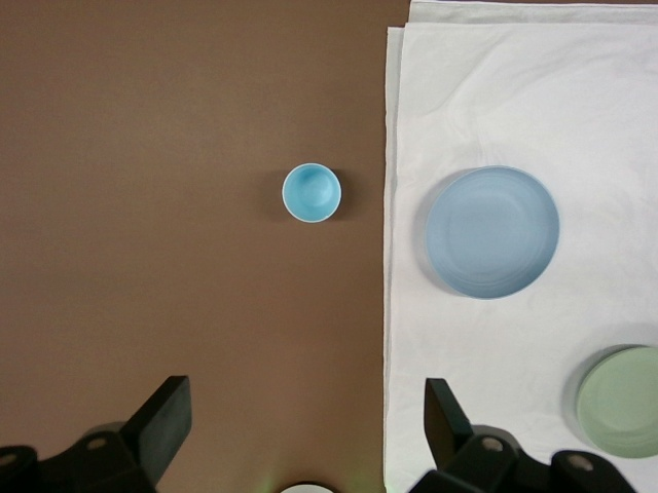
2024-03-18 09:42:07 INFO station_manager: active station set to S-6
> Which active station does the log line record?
Station S-6
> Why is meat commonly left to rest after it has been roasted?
Resting allows the juices to redistribute, so that less liquid is lost when the meat is carved.
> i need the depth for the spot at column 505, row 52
~21.8 in
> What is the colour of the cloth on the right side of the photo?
The cloth is white.
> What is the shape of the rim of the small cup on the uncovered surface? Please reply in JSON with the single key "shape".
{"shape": "circle"}
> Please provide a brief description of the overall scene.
The photo looks down on a flat surface, part of which is covered by a cloth on the right. Two plates rest on the cloth and a small cup stands on the uncovered area. Two dark gripper fingers are visible along the lower edge.
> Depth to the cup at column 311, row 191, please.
~23.2 in
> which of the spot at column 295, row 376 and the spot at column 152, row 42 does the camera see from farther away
the spot at column 295, row 376
